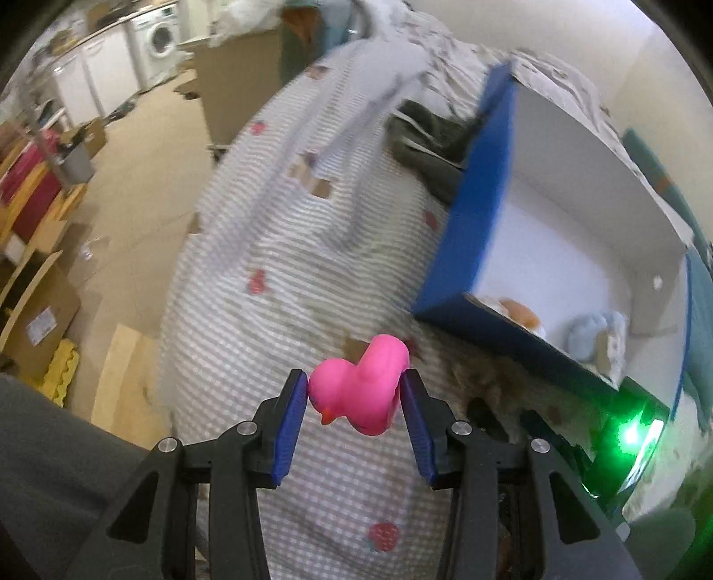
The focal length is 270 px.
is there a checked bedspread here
Yes

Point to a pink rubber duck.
(358, 388)

